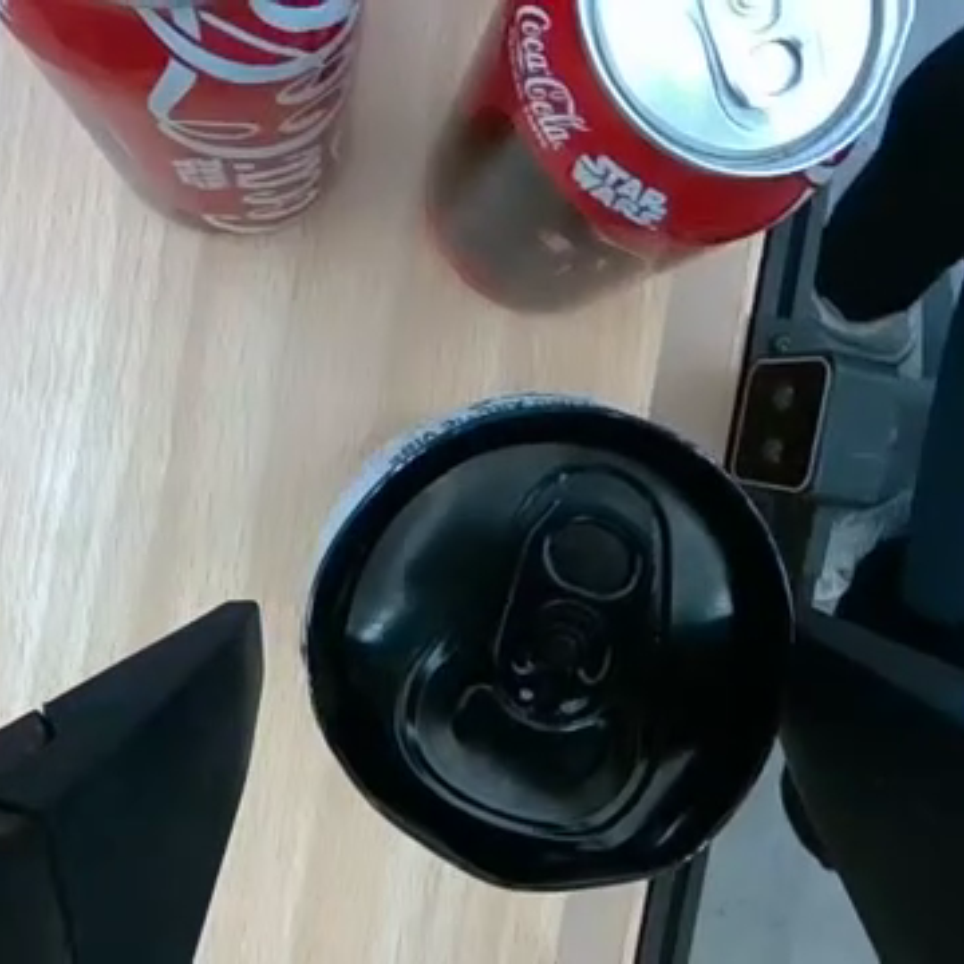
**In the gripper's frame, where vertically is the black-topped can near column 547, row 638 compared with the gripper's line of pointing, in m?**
About 0.008 meters up.

